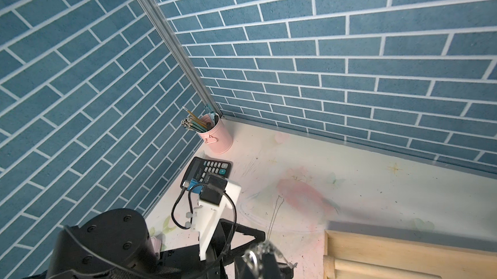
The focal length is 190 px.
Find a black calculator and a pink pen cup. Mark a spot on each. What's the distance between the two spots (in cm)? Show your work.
Black calculator: at (201, 166), depth: about 67.9 cm
Pink pen cup: at (216, 137), depth: about 66.7 cm
Gap across the image: about 11.0 cm
Depth gap = 67.9 - 66.7 = 1.2 cm
Distance = sqrt(gap across the image^2 + depth gap^2) = sqrt(11.0^2 + 1.2^2) = 11.1 cm
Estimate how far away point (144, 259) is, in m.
0.18
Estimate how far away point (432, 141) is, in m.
0.46
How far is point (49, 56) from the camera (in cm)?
44.6
